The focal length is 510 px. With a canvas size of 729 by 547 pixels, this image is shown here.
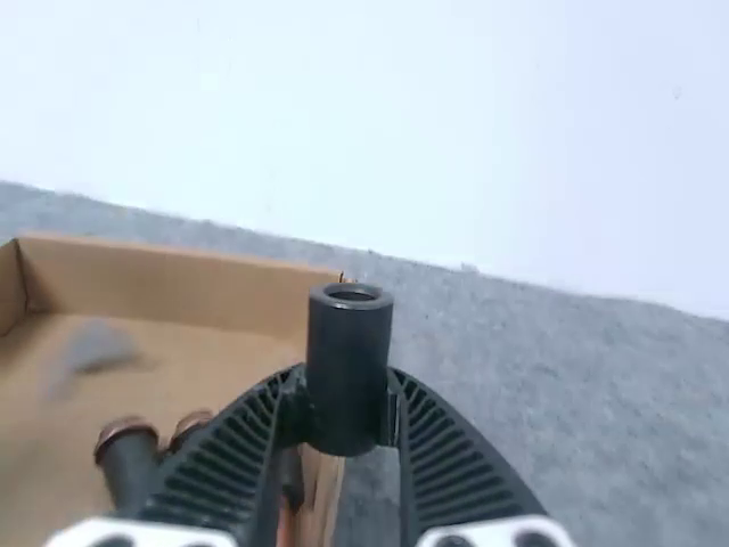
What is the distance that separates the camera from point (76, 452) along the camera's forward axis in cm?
19.1

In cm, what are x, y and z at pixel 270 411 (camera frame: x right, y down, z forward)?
(-2.1, 2.8, 10.4)

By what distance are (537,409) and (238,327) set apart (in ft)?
0.500

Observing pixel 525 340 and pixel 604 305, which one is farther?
pixel 604 305

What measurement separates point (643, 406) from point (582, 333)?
0.203 ft

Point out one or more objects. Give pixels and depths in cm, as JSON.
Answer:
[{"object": "held sleeve", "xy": [347, 353], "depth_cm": 10.7}]

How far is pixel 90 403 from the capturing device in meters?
0.213

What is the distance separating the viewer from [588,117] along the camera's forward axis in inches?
12.03

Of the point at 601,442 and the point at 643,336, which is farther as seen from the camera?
the point at 643,336

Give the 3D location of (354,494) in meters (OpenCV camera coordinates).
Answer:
(-0.008, 0.081, 0.190)

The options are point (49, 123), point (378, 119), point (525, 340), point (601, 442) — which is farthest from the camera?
point (49, 123)

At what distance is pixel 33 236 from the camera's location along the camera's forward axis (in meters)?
0.241

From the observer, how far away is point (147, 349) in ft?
0.810

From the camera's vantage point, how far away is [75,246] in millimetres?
243

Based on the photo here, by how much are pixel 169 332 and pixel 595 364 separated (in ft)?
0.738

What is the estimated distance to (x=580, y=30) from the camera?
28.8cm

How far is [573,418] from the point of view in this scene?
0.783ft

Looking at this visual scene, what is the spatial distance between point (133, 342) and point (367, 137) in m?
0.188
